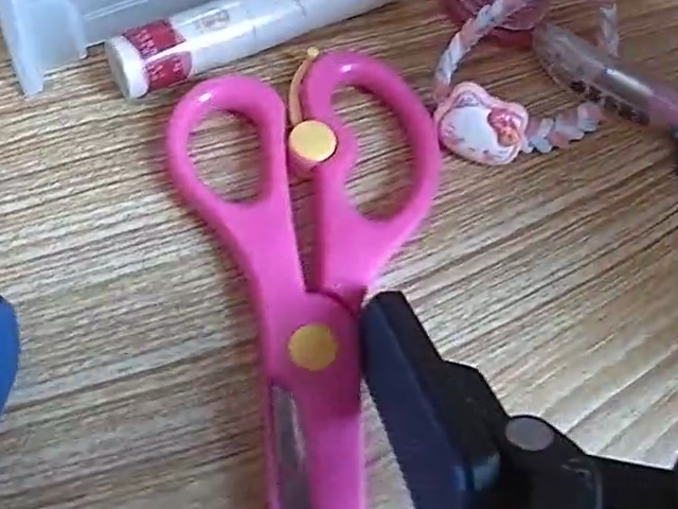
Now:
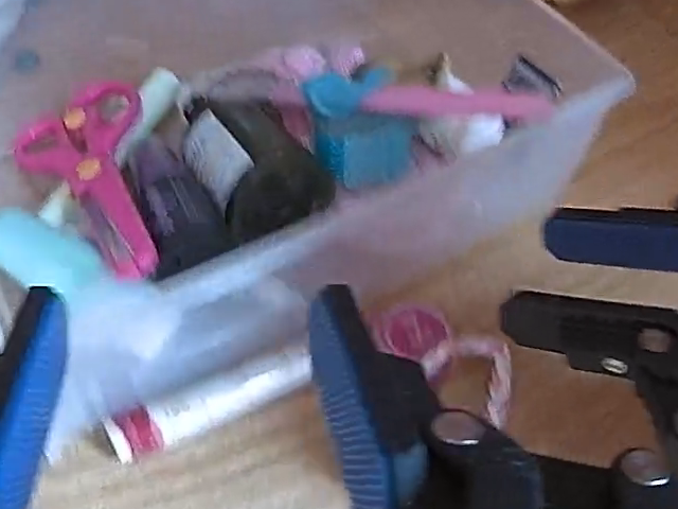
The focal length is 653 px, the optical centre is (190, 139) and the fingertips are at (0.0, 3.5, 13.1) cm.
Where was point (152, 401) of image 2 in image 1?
[178, 13]
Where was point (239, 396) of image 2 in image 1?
[293, 12]
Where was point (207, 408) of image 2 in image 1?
[251, 24]
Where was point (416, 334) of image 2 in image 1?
out of view
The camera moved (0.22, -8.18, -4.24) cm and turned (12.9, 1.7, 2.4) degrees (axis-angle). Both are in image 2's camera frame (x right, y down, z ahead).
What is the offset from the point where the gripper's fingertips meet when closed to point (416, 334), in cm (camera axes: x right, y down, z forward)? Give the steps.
In image 1: out of view, so can't triangulate
Estimated depth ~ 21.7 cm
Right of the camera ~ 8.1 cm
Down from the camera ~ 7.0 cm
From the fingertips = (right, down, depth) - fingertips = (8.1, 7.0, 21.7) - (0.0, 3.5, 13.1) = (8.1, 3.5, 8.6) cm
Between the fingers? no
